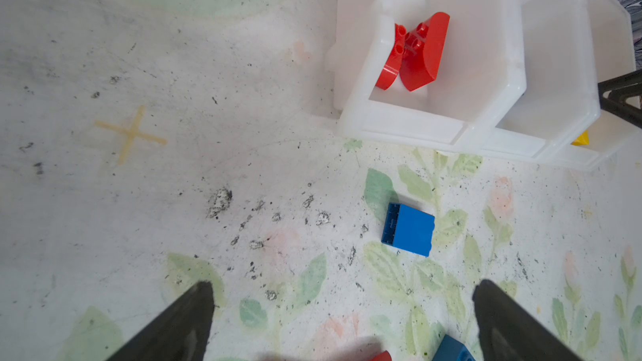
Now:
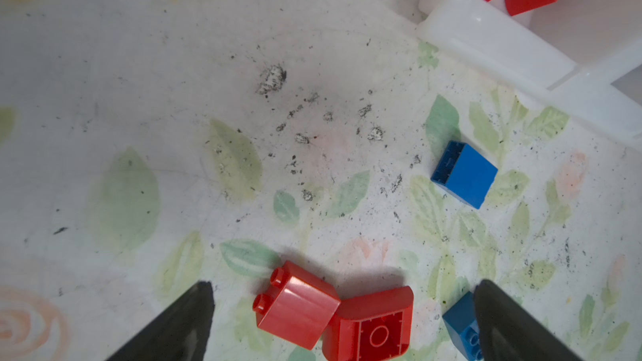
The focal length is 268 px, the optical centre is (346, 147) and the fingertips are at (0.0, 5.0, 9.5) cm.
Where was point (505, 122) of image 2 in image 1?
[431, 172]
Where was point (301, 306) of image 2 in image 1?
out of view
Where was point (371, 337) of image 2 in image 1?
out of view
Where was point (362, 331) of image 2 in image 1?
out of view
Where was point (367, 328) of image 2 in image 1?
out of view
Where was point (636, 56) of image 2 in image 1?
[500, 109]
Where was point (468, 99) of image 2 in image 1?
[395, 163]
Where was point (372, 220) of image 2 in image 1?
[337, 297]
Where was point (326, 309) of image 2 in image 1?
out of view
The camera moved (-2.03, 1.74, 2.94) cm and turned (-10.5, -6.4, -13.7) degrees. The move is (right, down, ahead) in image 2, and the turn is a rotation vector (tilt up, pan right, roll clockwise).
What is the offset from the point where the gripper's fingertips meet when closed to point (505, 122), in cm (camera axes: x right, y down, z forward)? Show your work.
Match in image 1: (431, 172)
Lens distortion: small
Without the rotation = (431, 172) rotated by (10.5, 6.4, 13.7) degrees = (461, 147)
Shift in x = 461 - 505 = -44 px
Pixels from centre = 461 - 346 = 115 px
Depth = (focal length * move right - pixels from centre * move ahead) / shift = (268 * (-2.03) - 115 * 2.94) / (-44) = (-544.04 - 338.1) / (-44) = -882.14 / (-44) = 20.0 cm
Right of the camera: about 11.9 cm
Down from the camera: about -1.7 cm
From the fingertips = (right, down, depth) - fingertips = (11.9, -1.7, 20.0) - (0.0, 5.0, 9.5) = (11.9, -6.7, 10.5) cm
Would closing now pinch that exact spot? no
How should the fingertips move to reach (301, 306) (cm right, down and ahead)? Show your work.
Match in image 1: out of view, so can't triangulate
Depth: about 14.7 cm
Right of the camera: about -2.5 cm
Down from the camera: about 8.2 cm
From the fingertips = (right, down, depth) - fingertips = (-2.5, 8.2, 14.7) - (0.0, 5.0, 9.5) = (-2.5, 3.2, 5.2) cm
Would closing now pinch that exact spot? no
